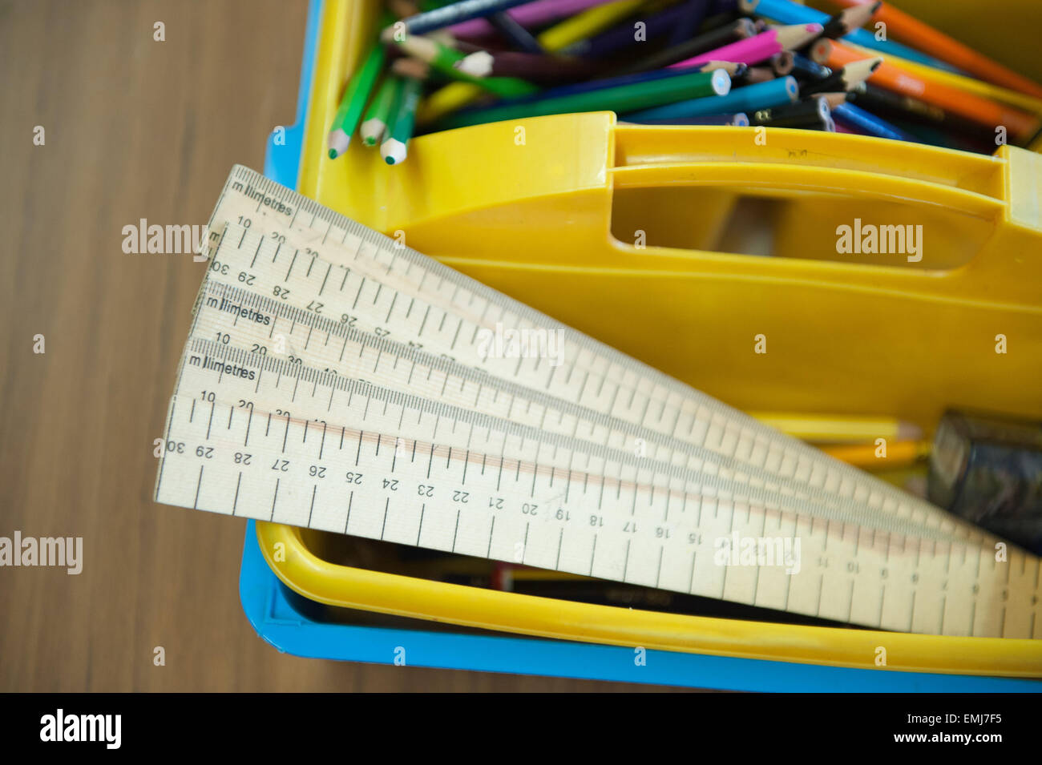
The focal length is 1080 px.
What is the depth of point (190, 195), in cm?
49.0
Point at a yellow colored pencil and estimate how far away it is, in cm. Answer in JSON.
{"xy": [839, 427], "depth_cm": 38.0}
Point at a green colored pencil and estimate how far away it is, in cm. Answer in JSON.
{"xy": [604, 98], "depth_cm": 34.0}
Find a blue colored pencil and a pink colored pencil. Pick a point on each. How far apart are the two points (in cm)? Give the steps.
Blue colored pencil: at (724, 102), depth: about 33.5 cm
Pink colored pencil: at (757, 47), depth: about 33.6 cm
Offset across the image: about 2.0 cm
Depth offset = 33.6 - 33.5 = 0.1 cm
Distance = sqrt(offset across the image^2 + depth offset^2) = sqrt(2.0^2 + 0.1^2) = 2.0 cm
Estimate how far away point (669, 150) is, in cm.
32.1
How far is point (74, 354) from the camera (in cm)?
47.6
